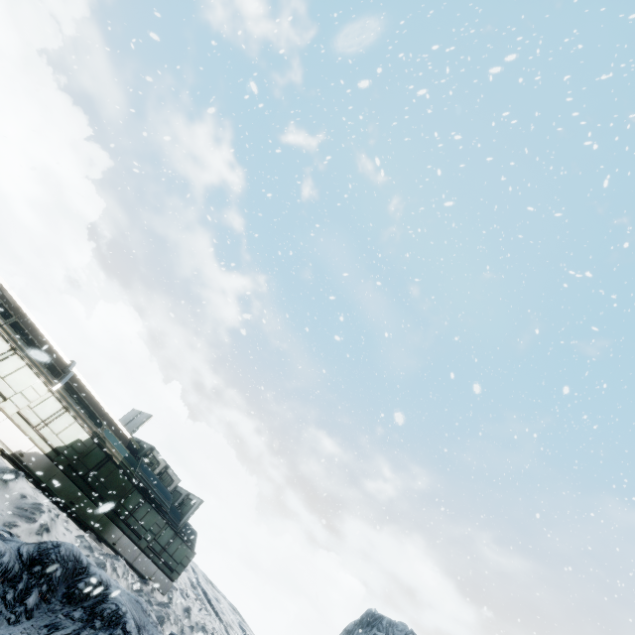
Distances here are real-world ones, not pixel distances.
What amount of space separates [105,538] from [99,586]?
1735cm

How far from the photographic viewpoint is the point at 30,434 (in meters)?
14.9

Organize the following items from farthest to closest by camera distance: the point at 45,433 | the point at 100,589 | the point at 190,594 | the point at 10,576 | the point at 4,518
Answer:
the point at 190,594, the point at 45,433, the point at 4,518, the point at 100,589, the point at 10,576

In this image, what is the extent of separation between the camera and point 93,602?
4.18 meters

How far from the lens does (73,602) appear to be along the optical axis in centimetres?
403

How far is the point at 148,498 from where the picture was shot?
1923 cm

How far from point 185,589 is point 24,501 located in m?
26.3

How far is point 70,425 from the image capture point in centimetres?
1612

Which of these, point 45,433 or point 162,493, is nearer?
point 45,433

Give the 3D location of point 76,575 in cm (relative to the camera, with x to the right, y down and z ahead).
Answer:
(-328, 352, 432)

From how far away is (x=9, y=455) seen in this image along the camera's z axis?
14.3m

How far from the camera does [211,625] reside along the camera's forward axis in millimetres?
28547

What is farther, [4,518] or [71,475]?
[71,475]

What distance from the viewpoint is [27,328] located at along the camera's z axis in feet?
54.5

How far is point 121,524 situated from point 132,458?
3.37 metres

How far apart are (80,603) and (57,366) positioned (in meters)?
16.5

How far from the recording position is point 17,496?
11312 millimetres

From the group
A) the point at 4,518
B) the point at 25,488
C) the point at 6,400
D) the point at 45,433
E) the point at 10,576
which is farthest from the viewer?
the point at 45,433

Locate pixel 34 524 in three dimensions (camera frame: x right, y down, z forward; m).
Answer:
(-9.64, 7.04, 10.80)

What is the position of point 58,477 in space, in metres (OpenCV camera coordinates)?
(-12.81, 7.91, 15.67)

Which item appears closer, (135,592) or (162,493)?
(135,592)

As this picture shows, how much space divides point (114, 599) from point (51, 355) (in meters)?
17.7

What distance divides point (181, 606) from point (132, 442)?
12.0 metres
